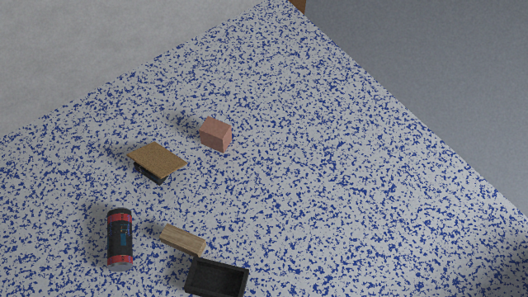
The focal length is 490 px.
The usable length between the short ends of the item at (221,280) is 4 inches.
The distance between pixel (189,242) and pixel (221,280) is 4 inches.
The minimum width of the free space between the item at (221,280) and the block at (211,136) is 11 inches.
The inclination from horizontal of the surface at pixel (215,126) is 0°.
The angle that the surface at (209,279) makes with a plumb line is 90°.
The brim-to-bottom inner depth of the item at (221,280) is 1 inch.
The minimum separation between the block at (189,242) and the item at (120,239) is 2 inches.
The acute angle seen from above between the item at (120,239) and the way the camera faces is 12°.
